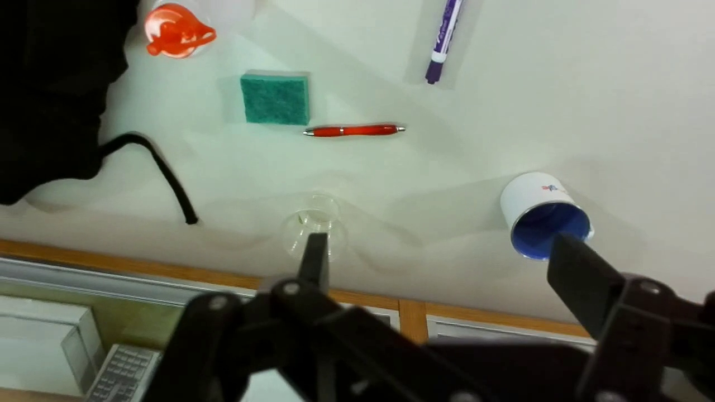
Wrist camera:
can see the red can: No
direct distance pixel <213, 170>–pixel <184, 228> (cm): 12.8
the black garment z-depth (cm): 49.1
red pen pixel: <355, 131>
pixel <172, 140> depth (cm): 57.9
